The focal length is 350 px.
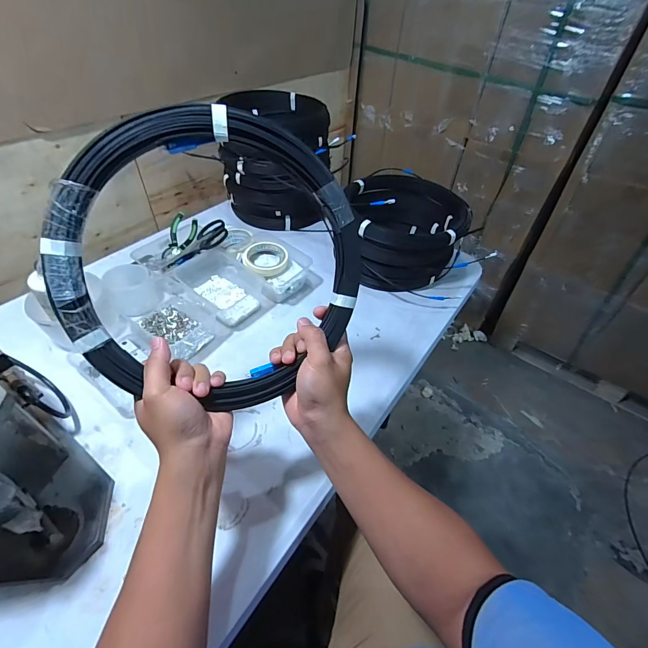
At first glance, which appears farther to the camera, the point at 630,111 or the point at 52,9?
the point at 630,111

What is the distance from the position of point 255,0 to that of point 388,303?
2.964 ft

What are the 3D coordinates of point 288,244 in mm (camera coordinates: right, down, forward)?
(-81, -184, 806)

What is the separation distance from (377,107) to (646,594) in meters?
1.818

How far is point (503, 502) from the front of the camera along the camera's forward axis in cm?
116.7

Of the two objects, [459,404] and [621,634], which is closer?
[621,634]

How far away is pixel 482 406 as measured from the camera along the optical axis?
1.418 metres

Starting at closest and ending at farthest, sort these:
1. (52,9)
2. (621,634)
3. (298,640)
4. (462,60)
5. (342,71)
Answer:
(52,9) < (298,640) < (621,634) < (462,60) < (342,71)

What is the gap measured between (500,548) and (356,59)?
1.802 m

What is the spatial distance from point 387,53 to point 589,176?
0.815 metres

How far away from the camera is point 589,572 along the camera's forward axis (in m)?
1.026

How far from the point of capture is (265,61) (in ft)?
3.358

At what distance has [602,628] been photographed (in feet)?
3.121

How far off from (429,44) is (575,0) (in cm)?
40.9

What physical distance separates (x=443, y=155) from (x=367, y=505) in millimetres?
1343

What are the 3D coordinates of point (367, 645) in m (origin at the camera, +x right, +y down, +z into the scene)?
(0.061, 0.454, 0.489)

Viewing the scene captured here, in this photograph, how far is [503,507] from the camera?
3.801ft

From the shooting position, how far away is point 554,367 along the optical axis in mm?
1508

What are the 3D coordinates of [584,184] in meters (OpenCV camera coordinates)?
(0.834, -0.447, 1.111)

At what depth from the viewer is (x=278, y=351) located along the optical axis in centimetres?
38.9

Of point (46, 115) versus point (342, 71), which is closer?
point (46, 115)

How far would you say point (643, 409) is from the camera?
4.478ft

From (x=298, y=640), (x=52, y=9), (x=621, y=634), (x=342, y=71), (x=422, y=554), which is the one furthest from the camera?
(x=342, y=71)
